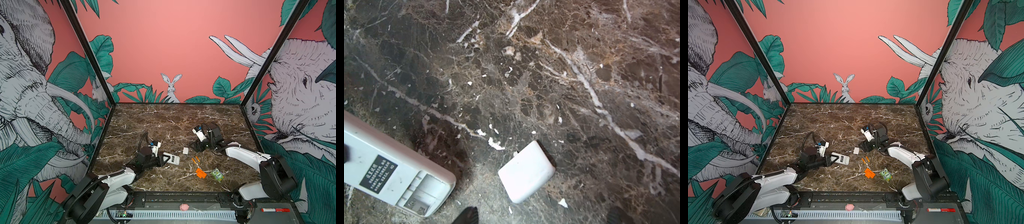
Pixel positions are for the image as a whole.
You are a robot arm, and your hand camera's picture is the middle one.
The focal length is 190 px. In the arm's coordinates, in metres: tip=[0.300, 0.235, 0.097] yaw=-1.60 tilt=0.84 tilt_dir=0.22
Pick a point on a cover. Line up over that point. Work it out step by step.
Cover: pixel (526, 171)
Spot straight below the gripper: (564, 200)
Error right in the picture ≈ -0.033 m
Error up in the picture ≈ 0.024 m
Picture right, in the arm's axes = (cos(yaw), sin(yaw)) = (cos(-1.60), sin(-1.60)) = (-0.029, -1.000)
Picture up, in the arm's axes = (-sin(yaw), cos(yaw)) = (1.000, -0.029)
Move = error right × picture right + error up × picture up = -0.033 × (-0.029, -1.000) + 0.024 × (1.000, -0.029) = (0.025, 0.032) m
Target = tip + move = (0.300, 0.235) + (0.025, 0.032) = (0.325, 0.267) m
Distance to move = √(0.025² + 0.032²) = 0.041 m
Already lined up (within 0.02 m)? 0.041 ≥ 0.02, so no
